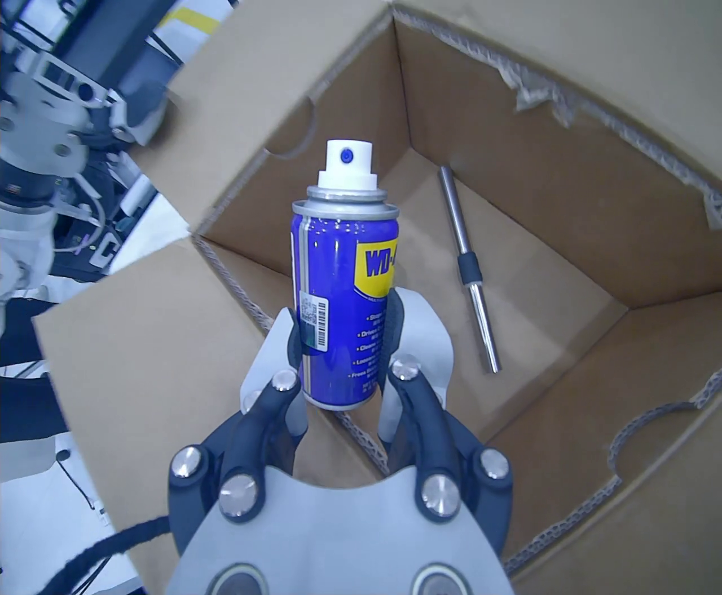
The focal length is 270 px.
The spray can less wide than 2 cm?
a. Yes
b. No
b. No
Checking: how far is the metal rod at (470, 271) from my camera right now?
a. 27.9 cm
b. 53.1 cm
a. 27.9 cm
Which is farther out, the box or the spray can?
a. the spray can
b. the box
b. the box
What is the length of the spray can at its widest or tallest, whichever is longer?
a. 6.2 cm
b. 10.9 cm
b. 10.9 cm
